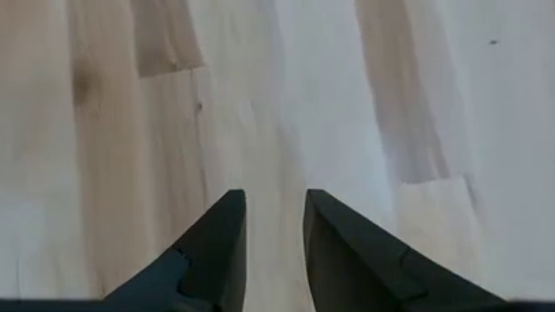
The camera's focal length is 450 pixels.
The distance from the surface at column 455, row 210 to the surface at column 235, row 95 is 5 inches.
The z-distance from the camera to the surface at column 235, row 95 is 10 inches.
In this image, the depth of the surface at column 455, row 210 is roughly 9 inches.
